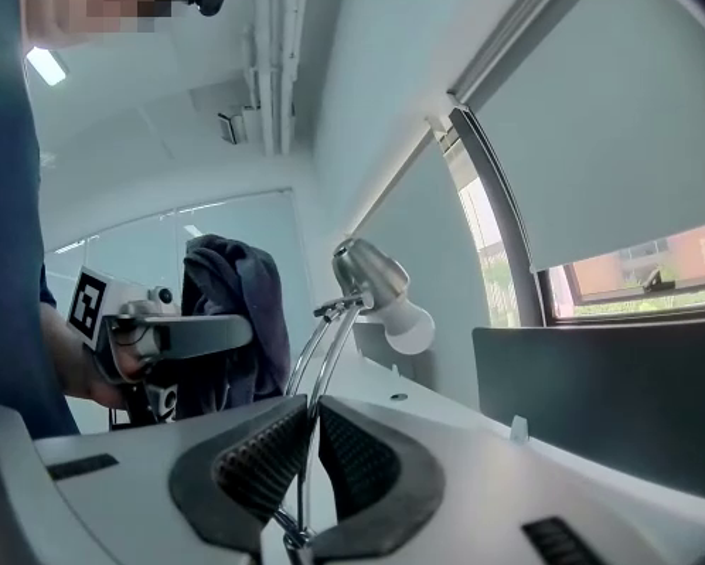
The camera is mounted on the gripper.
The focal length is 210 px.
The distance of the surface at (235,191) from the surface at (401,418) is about 221.2cm.
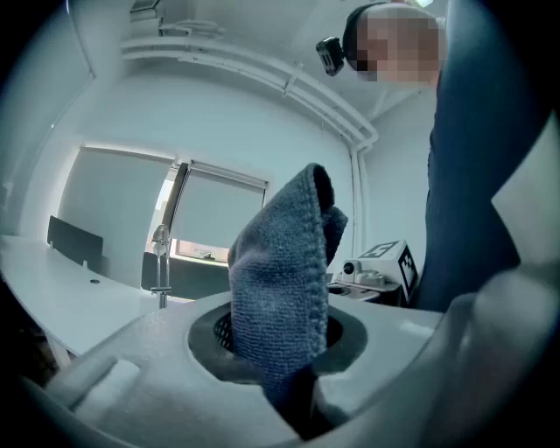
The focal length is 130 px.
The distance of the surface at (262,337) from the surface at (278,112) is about 174.7cm.
